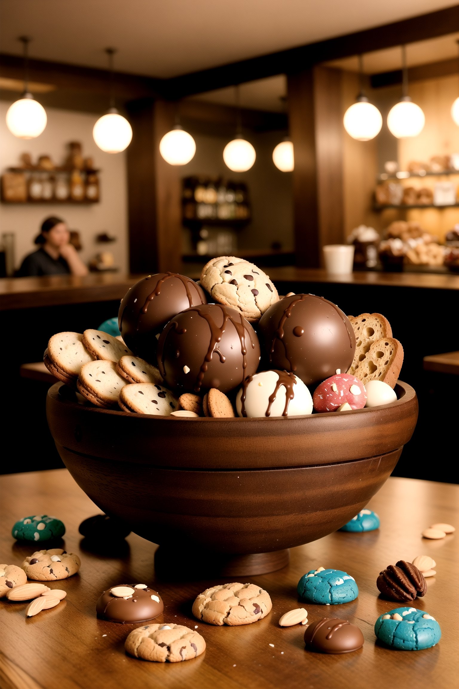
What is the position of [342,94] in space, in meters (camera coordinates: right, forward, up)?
(1.03, 6.62, 2.29)

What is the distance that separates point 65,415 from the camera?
81 cm

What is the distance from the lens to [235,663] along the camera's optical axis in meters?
0.66

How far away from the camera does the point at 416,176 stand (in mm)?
7152

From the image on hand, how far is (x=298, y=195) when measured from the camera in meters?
6.57

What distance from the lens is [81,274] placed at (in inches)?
224

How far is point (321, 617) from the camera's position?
29.5 inches

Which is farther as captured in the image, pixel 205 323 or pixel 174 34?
pixel 174 34

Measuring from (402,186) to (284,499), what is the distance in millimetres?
7014

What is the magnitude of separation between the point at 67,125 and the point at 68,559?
7.75 meters

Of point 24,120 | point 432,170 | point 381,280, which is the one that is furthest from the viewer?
point 432,170

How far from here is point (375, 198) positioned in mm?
7203

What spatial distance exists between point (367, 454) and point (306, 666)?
22cm

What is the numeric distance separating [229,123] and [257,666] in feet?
29.7

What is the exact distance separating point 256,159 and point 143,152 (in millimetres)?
2648

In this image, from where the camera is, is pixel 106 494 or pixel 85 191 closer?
pixel 106 494

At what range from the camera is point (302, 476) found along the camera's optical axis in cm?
73

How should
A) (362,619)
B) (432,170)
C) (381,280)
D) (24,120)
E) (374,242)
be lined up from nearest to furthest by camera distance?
(362,619) → (381,280) → (24,120) → (374,242) → (432,170)

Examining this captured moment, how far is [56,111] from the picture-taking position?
7859 mm

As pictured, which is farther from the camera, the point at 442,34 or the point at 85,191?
the point at 85,191

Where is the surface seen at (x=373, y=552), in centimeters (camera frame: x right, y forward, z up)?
(19, 93, -27)

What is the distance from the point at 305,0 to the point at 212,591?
493 centimetres

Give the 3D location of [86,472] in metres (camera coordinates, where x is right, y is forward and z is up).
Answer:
(-0.16, 0.81, -0.14)
